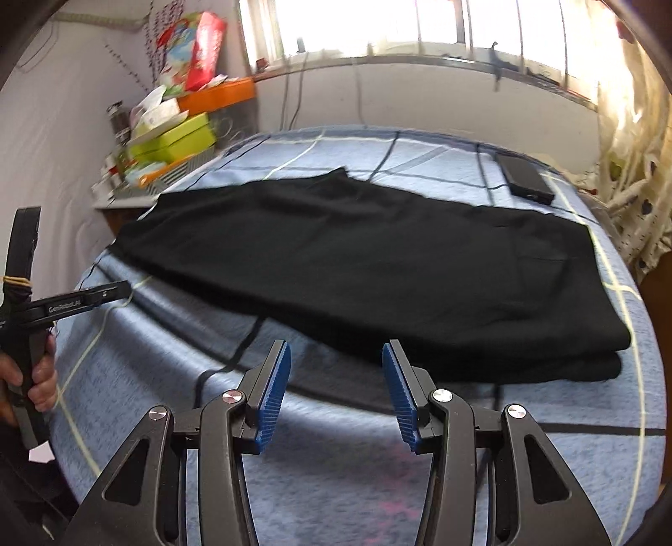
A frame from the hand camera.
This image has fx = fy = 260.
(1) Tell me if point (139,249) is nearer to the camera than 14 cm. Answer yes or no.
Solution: no
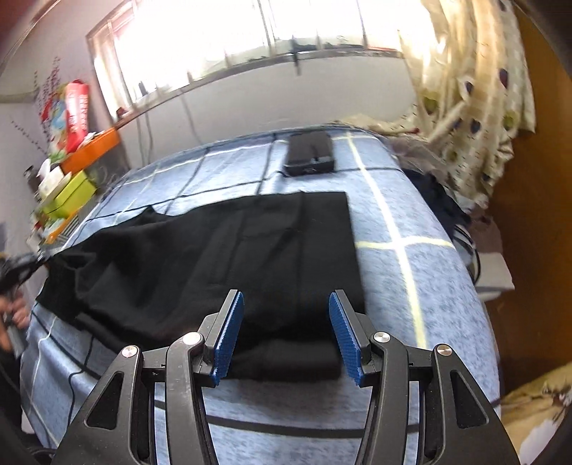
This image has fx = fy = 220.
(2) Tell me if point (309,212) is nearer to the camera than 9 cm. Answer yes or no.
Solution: no
